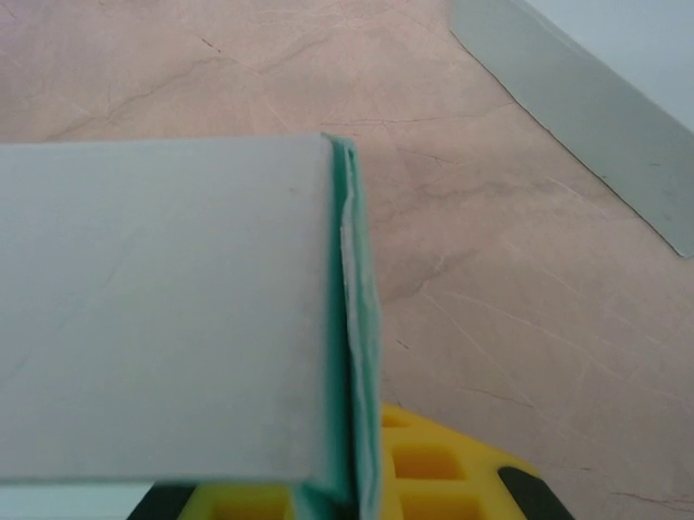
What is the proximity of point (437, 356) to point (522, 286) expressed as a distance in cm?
4.1

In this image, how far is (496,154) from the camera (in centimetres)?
18.1

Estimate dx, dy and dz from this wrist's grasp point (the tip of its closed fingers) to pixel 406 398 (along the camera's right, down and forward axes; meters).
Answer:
(0.021, 0.013, 0.056)

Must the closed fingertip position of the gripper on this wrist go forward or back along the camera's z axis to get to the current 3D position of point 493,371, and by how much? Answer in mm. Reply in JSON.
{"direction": "forward", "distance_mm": 55}

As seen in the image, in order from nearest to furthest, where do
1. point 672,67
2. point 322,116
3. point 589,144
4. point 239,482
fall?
point 239,482
point 672,67
point 589,144
point 322,116

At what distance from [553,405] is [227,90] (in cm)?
20.5

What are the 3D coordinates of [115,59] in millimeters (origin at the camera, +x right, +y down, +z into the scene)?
(-131, -117, 244)

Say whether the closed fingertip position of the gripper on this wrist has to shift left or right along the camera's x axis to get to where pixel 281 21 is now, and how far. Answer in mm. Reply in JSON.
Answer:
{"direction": "left", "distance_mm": 35}

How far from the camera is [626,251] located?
156 mm

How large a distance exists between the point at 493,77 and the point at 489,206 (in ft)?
0.225

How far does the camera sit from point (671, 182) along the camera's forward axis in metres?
0.140

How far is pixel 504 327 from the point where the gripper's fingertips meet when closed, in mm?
84

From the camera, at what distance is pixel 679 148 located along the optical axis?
0.132 meters

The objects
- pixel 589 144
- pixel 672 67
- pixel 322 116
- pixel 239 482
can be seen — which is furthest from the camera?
pixel 322 116

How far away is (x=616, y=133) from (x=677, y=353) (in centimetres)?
7.8

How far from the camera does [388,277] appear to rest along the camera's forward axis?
0.167 metres

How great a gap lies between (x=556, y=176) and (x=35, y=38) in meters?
0.311

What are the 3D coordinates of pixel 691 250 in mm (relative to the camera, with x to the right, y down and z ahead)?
(122, -4, 147)

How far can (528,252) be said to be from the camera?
16.2 centimetres

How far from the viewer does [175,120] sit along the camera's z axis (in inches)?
8.57

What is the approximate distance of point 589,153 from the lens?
0.545 ft

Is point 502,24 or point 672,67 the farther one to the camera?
point 502,24

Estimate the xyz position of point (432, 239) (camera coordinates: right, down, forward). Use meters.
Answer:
(0.036, -0.009, 0.170)

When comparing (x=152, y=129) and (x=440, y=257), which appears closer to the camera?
(x=440, y=257)

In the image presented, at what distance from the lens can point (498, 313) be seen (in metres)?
0.155

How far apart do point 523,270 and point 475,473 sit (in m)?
0.114

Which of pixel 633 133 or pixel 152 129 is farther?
pixel 152 129
